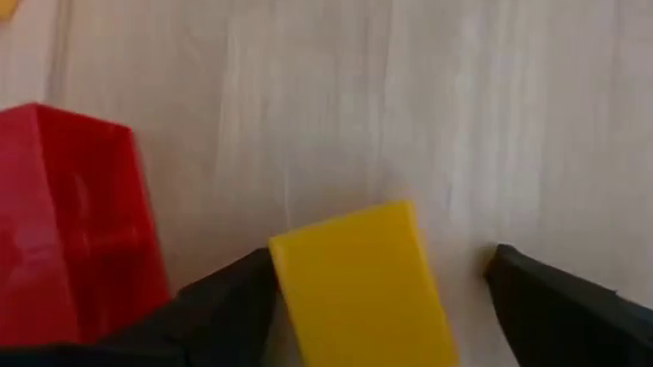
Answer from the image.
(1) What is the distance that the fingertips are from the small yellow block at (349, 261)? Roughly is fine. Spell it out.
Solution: Three centimetres.
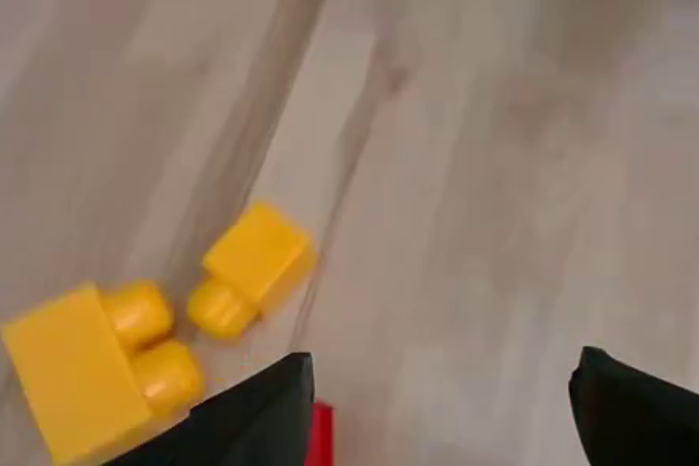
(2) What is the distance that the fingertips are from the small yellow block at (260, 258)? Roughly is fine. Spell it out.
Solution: Thirteen centimetres.
